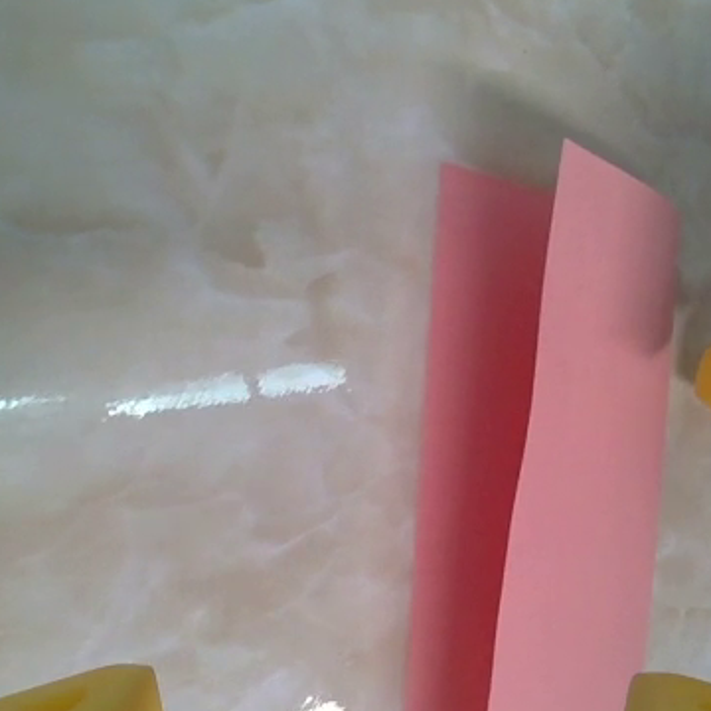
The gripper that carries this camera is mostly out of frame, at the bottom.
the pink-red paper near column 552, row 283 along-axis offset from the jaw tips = 14.8 centimeters
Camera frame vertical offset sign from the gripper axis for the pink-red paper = Up
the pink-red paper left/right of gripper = Right
